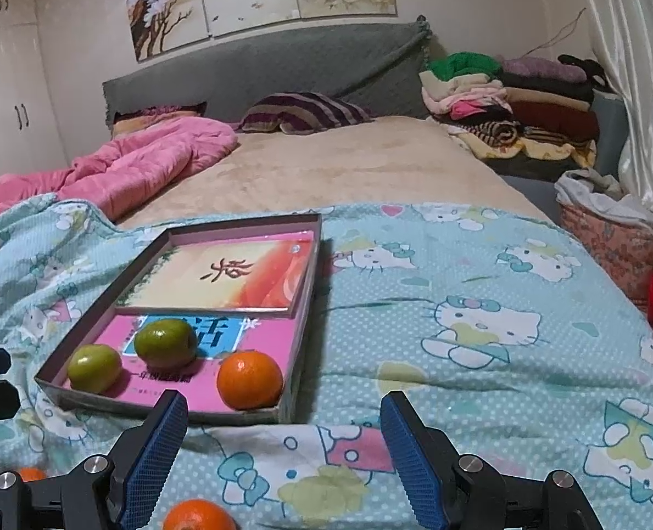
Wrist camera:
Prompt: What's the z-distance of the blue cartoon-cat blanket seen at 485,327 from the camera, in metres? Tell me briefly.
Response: I'd say 0.251 meters.

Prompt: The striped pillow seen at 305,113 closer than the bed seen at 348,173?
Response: No

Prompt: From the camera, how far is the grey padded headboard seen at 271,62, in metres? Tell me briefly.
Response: Close to 1.743 meters.

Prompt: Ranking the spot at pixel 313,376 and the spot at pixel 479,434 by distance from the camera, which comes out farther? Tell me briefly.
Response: The farther one is the spot at pixel 313,376.

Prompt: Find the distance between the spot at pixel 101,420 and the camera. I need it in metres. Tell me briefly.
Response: Roughly 0.187 meters.

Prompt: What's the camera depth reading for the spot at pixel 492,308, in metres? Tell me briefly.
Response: The spot at pixel 492,308 sits about 0.275 meters away.

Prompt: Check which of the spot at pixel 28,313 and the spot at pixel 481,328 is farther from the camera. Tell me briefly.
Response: The spot at pixel 28,313 lies farther out.

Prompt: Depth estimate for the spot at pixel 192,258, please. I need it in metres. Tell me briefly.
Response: 0.398 meters, roughly.

